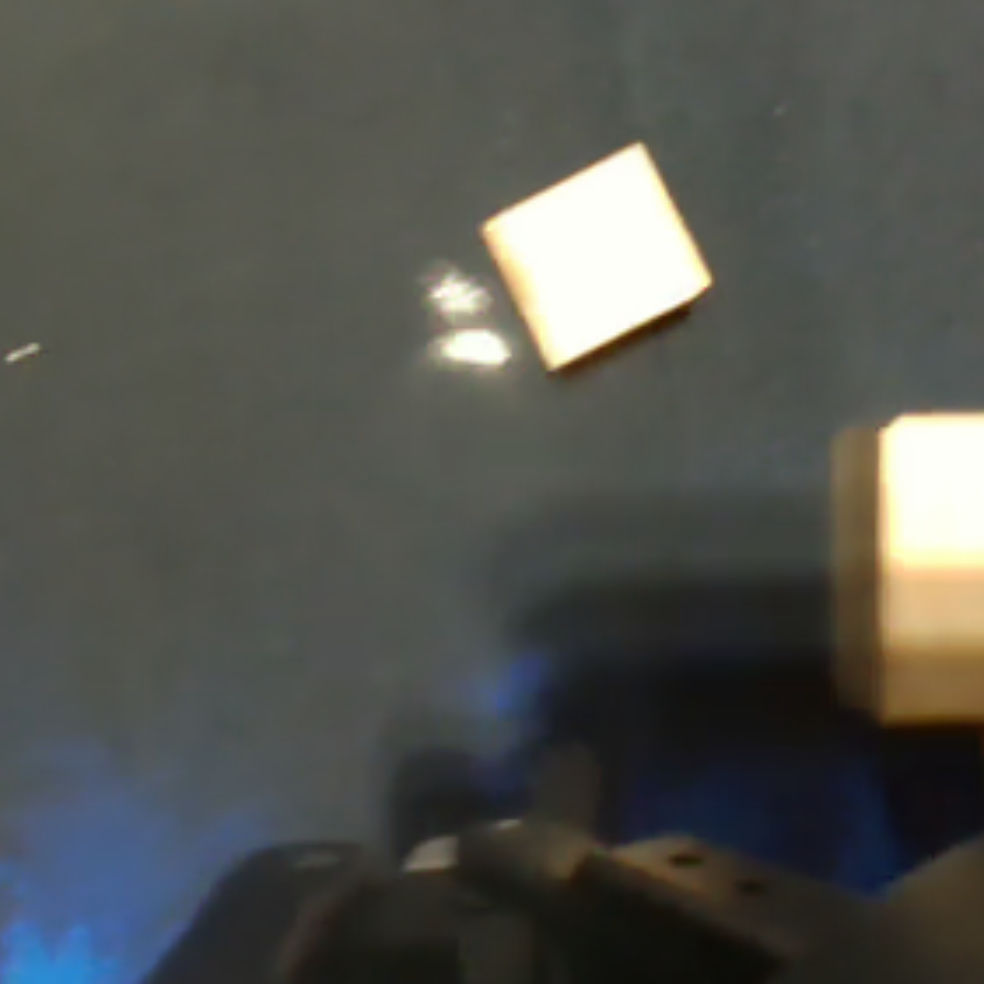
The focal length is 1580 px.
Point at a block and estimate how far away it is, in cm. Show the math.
Pixel: (600, 260)
Edge pixels: (516, 297), (679, 216)
Size in the image = sqrt((679 - 516)^2 + (297 - 216)^2) = 182 px
True size: about 3.3 cm
Distance = focal length * true size / size in the image = 1580 * 3.3 / 182 = 28.6 cm
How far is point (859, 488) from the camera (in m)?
0.296
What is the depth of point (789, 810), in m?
0.316
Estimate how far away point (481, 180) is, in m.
0.317
